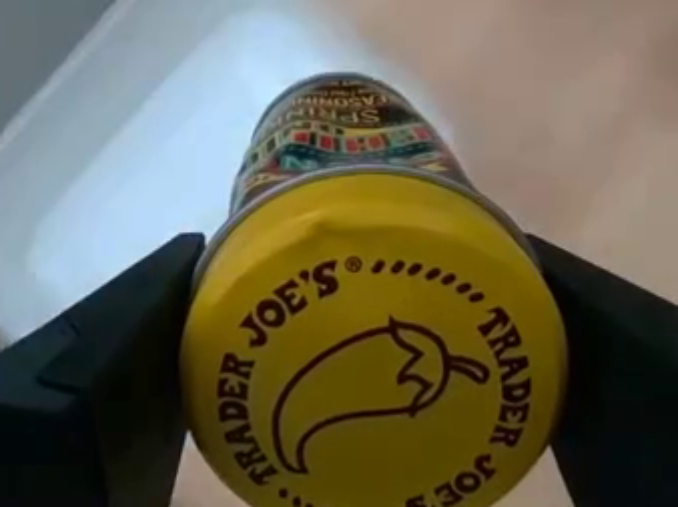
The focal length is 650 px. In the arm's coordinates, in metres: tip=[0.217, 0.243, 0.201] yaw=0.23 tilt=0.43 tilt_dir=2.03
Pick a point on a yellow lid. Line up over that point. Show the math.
Yellow lid: at (376, 339)
Going straight down, the gripper lands at: (358, 271)
Error right in the picture ≈ 0.002 m
Error up in the picture ≈ -0.004 m
Picture right, in the arm's axes = (cos(yaw), sin(yaw)) = (cos(0.23), sin(0.23)) = (0.974, 0.228)
Picture up, in the arm's axes = (-sin(yaw), cos(yaw)) = (-0.228, 0.974)
Move = error right × picture right + error up × picture up = 0.002 × (0.974, 0.228) + (-0.004) × (-0.228, 0.974) = (0.003, -0.003) m
Target = tip + move = (0.217, 0.243) + (0.003, -0.003) = (0.220, 0.240) m
Length of the move = √(0.003² + (-0.003)²) = 0.004 m
Lined up before the move (within 0.02 m)? 0.004 < 0.02, so yes
